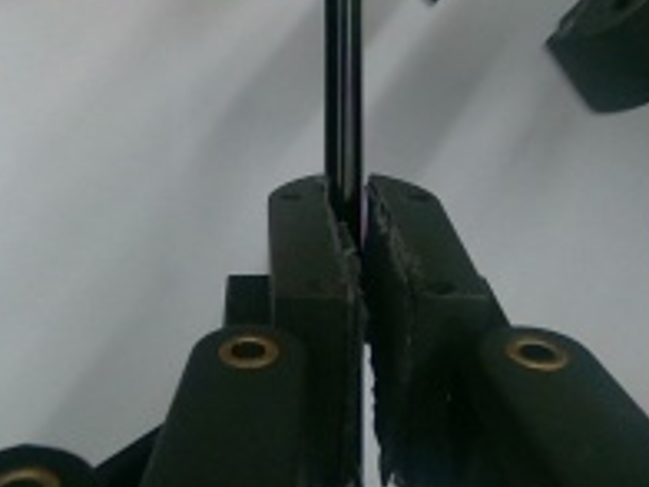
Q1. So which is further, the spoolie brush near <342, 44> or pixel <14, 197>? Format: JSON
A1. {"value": "pixel <14, 197>"}

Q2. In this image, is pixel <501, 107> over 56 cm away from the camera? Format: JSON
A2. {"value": false}

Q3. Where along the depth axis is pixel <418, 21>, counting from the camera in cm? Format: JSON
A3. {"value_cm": 24.7}

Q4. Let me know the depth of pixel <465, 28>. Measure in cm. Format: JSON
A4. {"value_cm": 24.7}

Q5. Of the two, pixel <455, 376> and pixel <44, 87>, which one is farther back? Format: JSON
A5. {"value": "pixel <44, 87>"}

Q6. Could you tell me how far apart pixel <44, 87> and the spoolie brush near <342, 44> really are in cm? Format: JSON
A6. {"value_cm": 16.4}

